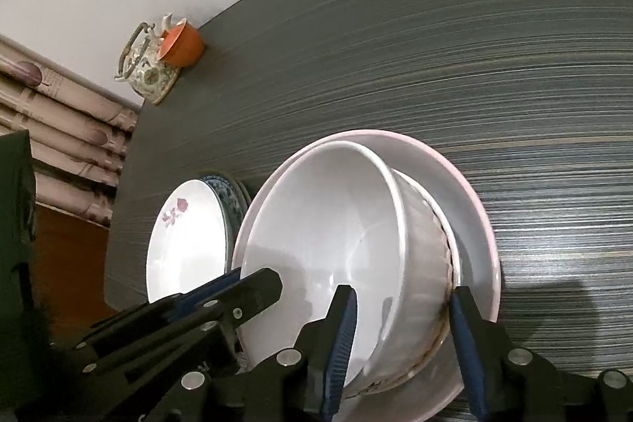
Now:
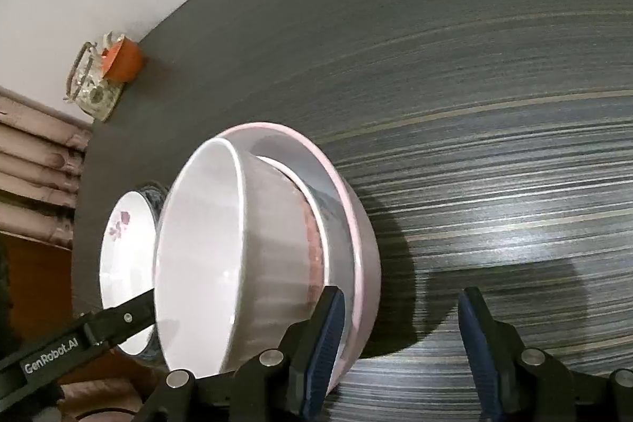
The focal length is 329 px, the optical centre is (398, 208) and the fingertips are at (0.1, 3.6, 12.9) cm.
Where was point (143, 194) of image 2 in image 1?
[208, 183]
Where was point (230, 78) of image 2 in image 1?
[303, 75]
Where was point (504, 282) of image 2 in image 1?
[540, 307]
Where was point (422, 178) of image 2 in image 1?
[487, 203]
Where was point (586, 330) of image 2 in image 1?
[612, 357]
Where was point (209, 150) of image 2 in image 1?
[331, 152]
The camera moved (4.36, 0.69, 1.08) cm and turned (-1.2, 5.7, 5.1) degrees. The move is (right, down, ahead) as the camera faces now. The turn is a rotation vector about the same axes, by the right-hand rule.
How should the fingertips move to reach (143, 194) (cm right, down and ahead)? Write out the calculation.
Same point in image 1: (208, 183)
Lens distortion: too large to triangulate
Depth ≈ 23.0 cm
Right of the camera ≈ -23.0 cm
Down from the camera ≈ -1.3 cm
Offset = (right, down, depth) - fingertips = (-23.0, -1.3, 23.0) - (0.1, 3.6, 12.9) = (-23.1, -4.9, 10.1) cm
Between the fingers? no
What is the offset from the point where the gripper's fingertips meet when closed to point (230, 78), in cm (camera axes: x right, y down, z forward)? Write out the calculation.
Same point in image 1: (303, 75)
Lens distortion: too large to triangulate
Depth ≈ 26.9 cm
Right of the camera ≈ -16.2 cm
Down from the camera ≈ -12.6 cm
Offset = (right, down, depth) - fingertips = (-16.2, -12.6, 26.9) - (0.1, 3.6, 12.9) = (-16.3, -16.2, 14.0) cm
Between the fingers? no
